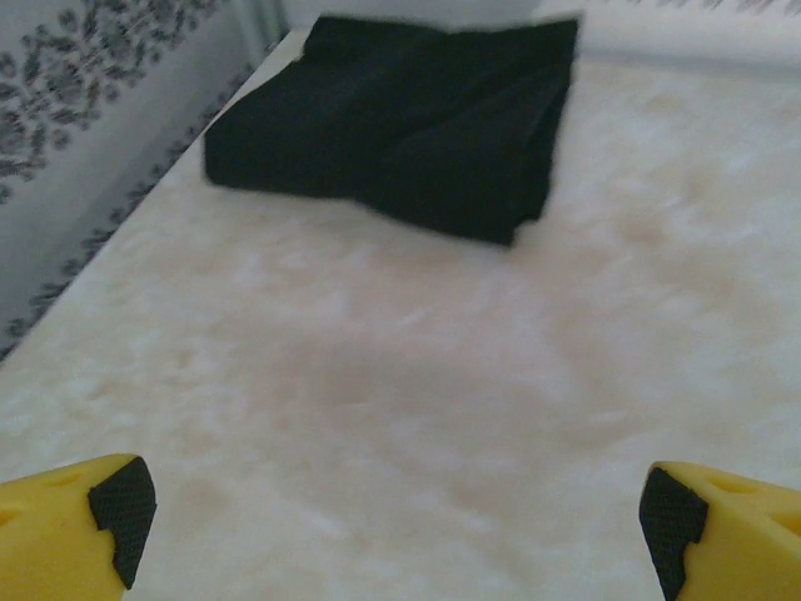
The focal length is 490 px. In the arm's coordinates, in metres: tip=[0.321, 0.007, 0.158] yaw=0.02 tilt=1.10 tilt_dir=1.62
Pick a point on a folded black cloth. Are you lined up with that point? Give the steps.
Folded black cloth: at (402, 118)
Going straight down, the gripper lands at: (409, 587)
Gap right in the image ≈ -0.002 m
Gap up in the image ≈ 0.269 m
Image right, in the arm's axes = (cos(yaw), sin(yaw)) = (cos(0.02), sin(0.02)) = (1.000, 0.020)
Image up, in the arm's axes = (-sin(yaw), cos(yaw)) = (-0.020, 1.000)
Move = gap right × image right + gap up × image up = -0.002 × (1.000, 0.020) + 0.269 × (-0.020, 1.000) = (-0.007, 0.269) m
New position = tip + move = (0.321, 0.007) + (-0.007, 0.269) = (0.314, 0.276) m
Length of the move = √((-0.007)² + 0.269²) = 0.269 m
Lined up (within 0.02 m)? 0.269 ≥ 0.02, so no
